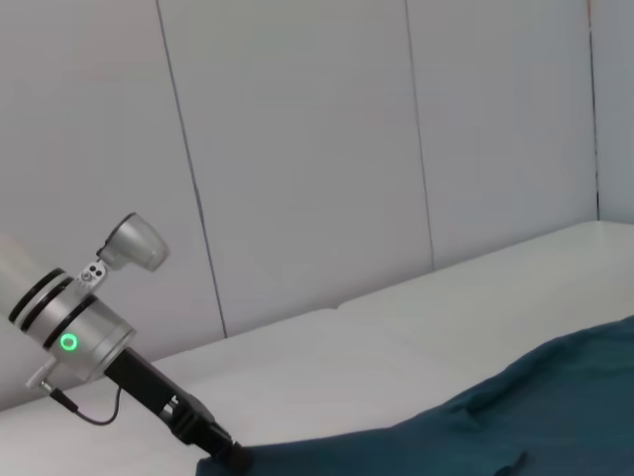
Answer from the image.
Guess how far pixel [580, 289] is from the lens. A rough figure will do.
879 mm

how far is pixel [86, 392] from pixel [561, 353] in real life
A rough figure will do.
568 mm

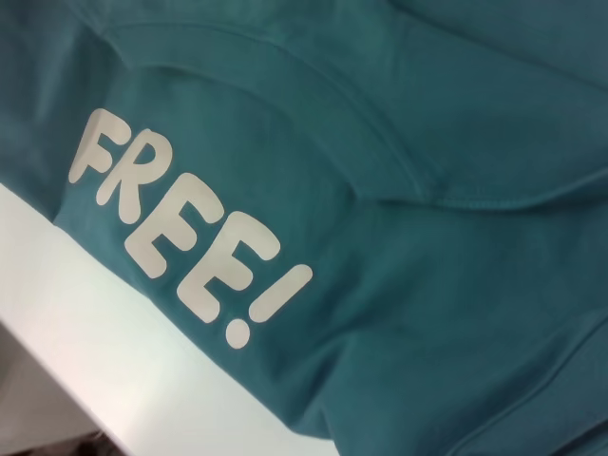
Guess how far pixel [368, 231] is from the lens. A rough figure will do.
258 mm

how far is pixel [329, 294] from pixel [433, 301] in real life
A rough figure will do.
46 mm

